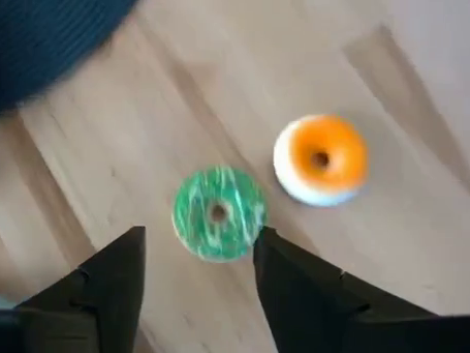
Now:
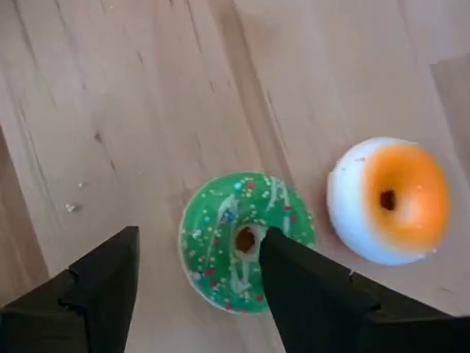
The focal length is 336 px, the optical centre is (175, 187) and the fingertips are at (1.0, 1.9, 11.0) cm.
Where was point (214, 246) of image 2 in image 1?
[191, 222]
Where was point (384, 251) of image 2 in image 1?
[322, 196]
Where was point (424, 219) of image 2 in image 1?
[345, 167]
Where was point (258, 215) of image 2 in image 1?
[217, 196]
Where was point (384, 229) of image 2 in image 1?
[317, 181]
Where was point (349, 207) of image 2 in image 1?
[287, 172]
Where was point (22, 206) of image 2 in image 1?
[79, 227]
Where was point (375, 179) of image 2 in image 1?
[297, 149]
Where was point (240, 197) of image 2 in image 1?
[201, 186]
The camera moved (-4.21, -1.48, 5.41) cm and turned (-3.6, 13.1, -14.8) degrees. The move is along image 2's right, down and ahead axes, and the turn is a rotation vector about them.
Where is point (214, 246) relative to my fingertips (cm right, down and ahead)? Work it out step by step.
Match in image 1: (191, 222)
Lens distortion: small
Corrected for the turn = (191, 222) rotated by (3.6, -13.1, 14.8) degrees = (107, 194)
Disparity in x = 107 − 214 = -107 px
Pixels from centre = 107 − 175 = -68 px
Depth = (focal length × move right − pixels from centre × move ahead) ÷ disparity = (336 × (-4.21) − (-68) × 5.41) ÷ (-107) = (-1414.56 − (-367.88)) ÷ (-107) = -1046.68 ÷ (-107) = 9.8 cm
Right of the camera = (x − centre x) × depth ÷ focal length = (214 − 175) × 9.8 ÷ 336 = 1.1 cm
Down from the camera = (y − centre y) × depth ÷ focal length = (246 − 187) × 9.8 ÷ 336 = 1.7 cm
From the fingertips = (right, down, depth) − fingertips = (1.1, 1.7, 9.8) − (1.0, 1.9, 11.0) = (0.1, -0.2, -1.2) cm
If I closed now, would that point be between the fingertips? yes
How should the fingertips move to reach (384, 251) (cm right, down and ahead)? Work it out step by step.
Match in image 1: (322, 196)
Lens distortion: small
Corrected for the turn = (322, 196) rotated by (3.6, -13.1, 14.8) degrees = (234, 200)
Disparity in x = 234 − 384 = -150 px
Pixels from centre = 234 − 175 = 59 px
Depth = (focal length × move right − pixels from centre × move ahead) ÷ disparity = (336 × (-4.21) − 59 × 5.41) ÷ (-150) = (-1414.56 − 319.19) ÷ (-150) = -1733.75 ÷ (-150) = 11.6 cm
Right of the camera = (x − centre x) × depth ÷ focal length = (384 − 175) × 11.6 ÷ 336 = 7.2 cm
Down from the camera = (y − centre y) × depth ÷ focal length = (251 − 187) × 11.6 ÷ 336 = 2.2 cm
From the fingertips = (right, down, depth) − fingertips = (7.2, 2.2, 11.6) − (1.0, 1.9, 11.0) = (6.2, 0.3, 0.6) cm
If I closed now, would that point be between the fingertips? no
